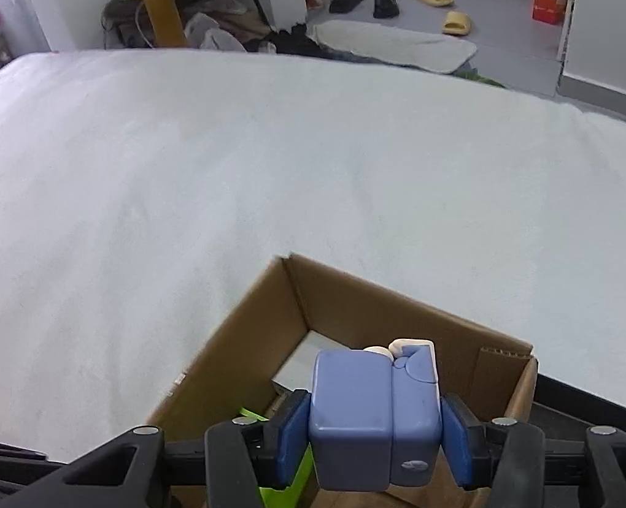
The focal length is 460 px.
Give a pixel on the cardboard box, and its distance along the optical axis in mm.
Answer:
(384, 320), 255 mm

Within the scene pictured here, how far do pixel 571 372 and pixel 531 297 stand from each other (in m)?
0.073

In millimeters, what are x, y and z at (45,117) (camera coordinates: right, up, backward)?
(-539, 277, -770)

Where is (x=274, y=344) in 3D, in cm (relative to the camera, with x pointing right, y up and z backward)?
(-2.5, -5.8, -29.3)

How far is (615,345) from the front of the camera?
0.295 m

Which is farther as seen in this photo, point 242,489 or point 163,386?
point 163,386

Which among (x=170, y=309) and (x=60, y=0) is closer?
(x=170, y=309)

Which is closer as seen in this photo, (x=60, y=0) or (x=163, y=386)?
(x=163, y=386)

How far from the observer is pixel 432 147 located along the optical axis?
1.589 feet

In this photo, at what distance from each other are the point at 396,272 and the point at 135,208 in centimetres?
31.5

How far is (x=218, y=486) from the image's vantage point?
68mm

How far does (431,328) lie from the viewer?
0.234 m

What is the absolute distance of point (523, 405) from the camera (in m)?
0.189

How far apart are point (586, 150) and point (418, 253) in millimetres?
251

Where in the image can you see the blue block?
(373,423)

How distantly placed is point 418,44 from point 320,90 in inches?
48.84

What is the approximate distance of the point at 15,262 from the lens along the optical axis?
496 millimetres

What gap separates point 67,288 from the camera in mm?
443

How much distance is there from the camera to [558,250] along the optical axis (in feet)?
1.200
